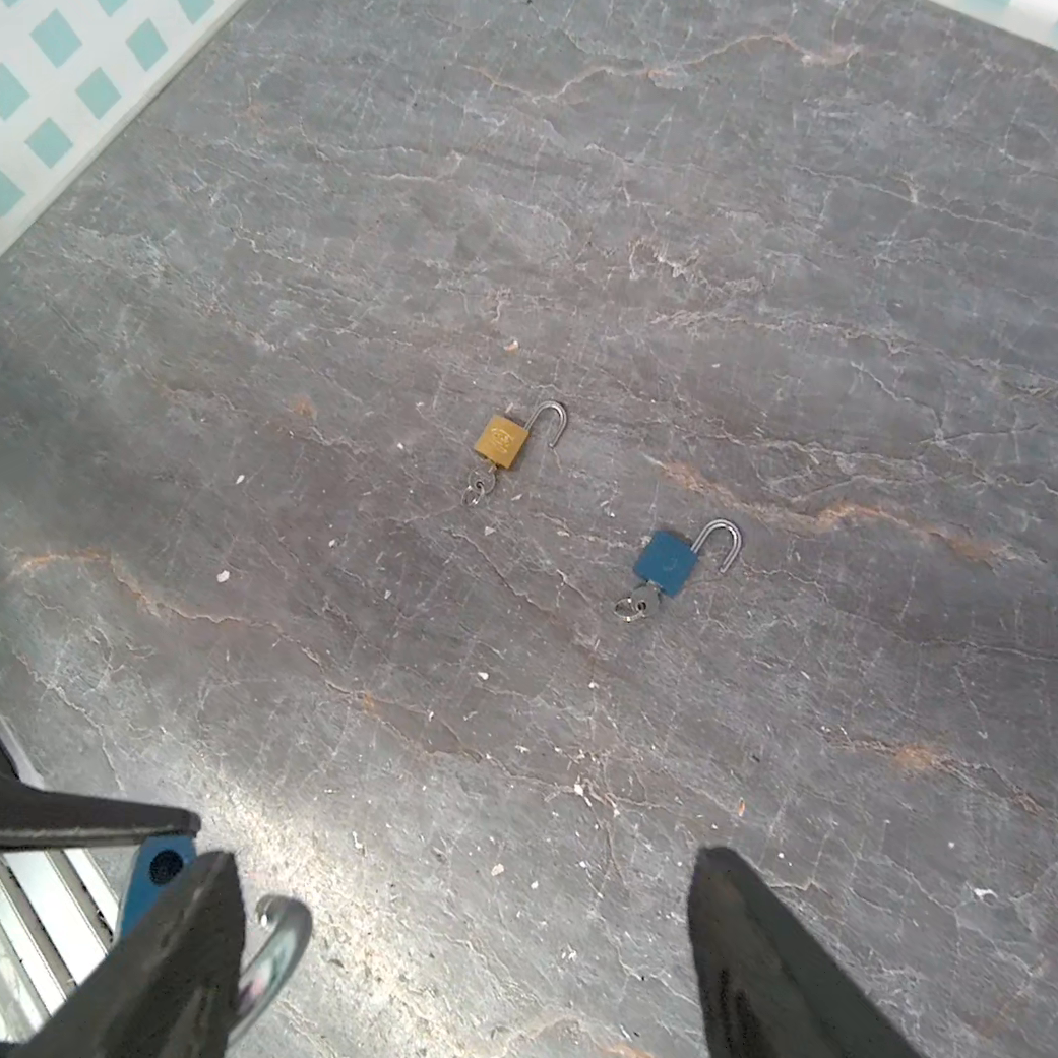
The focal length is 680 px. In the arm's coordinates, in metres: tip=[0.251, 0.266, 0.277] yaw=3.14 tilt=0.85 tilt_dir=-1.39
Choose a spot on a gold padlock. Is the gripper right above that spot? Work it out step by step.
Gold padlock: at (499, 442)
Spot straight below the gripper: (566, 820)
Gap right in the picture ≈ -0.026 m
Gap up in the picture ≈ 0.190 m
Picture right, in the arm's axes = (cos(yaw), sin(yaw)) = (cos(3.14), sin(3.14)) = (-1.000, 0.002)
Picture up, in the arm's axes = (-sin(yaw), cos(yaw)) = (-0.002, -1.000)
Move = gap right * picture right + gap up * picture up = -0.026 * (-1.000, 0.002) + 0.190 * (-0.002, -1.000) = (0.026, -0.190) m
New position = tip + move = (0.251, 0.266) + (0.026, -0.190) = (0.277, 0.076) m
Length of the move = sqrt(0.026^2 + (-0.190)^2) = 0.192 m
Lined up (within 0.02 m)? 0.192 >= 0.02, so no
